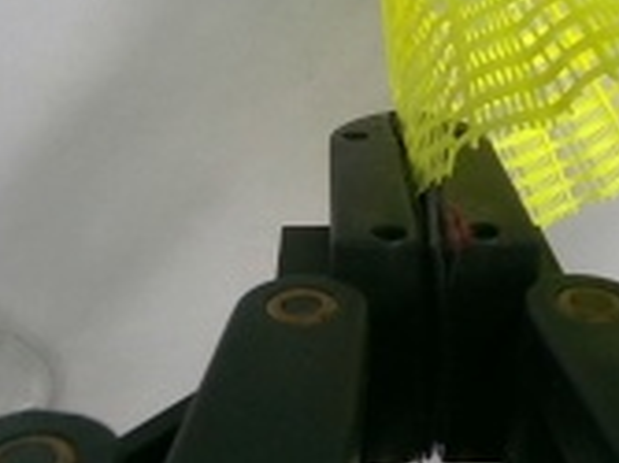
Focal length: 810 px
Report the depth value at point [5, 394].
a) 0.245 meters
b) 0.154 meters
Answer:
b
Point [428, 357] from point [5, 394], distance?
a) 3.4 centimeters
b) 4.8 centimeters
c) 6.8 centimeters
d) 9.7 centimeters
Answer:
d
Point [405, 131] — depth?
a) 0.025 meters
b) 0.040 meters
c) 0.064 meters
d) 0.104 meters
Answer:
d
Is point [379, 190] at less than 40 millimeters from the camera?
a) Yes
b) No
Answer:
b
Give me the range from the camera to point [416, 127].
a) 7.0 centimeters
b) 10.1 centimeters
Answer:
b
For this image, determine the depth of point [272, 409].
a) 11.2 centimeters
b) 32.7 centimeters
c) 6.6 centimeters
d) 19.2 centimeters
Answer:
c
